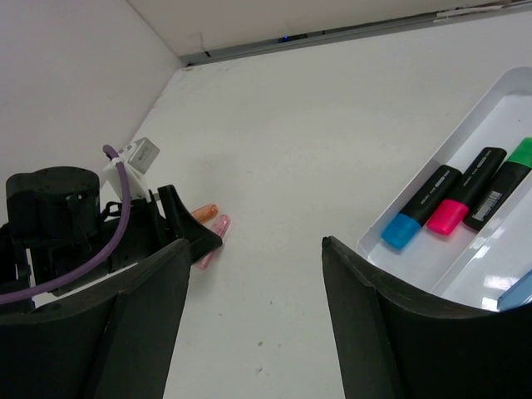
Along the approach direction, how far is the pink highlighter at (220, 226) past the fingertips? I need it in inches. 7.9 in.
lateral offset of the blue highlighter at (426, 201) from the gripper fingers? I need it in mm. From here, 168 mm to the right.
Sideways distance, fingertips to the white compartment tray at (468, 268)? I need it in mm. 190 mm to the right or so.
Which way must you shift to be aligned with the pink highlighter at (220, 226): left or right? Left, no doubt.
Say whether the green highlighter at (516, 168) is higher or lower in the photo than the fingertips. In the photo, the green highlighter at (516, 168) appears higher than the fingertips.
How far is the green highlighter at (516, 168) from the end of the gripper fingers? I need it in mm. Close to 289 mm.
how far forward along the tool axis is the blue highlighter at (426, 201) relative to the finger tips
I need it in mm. About 133 mm along the axis.
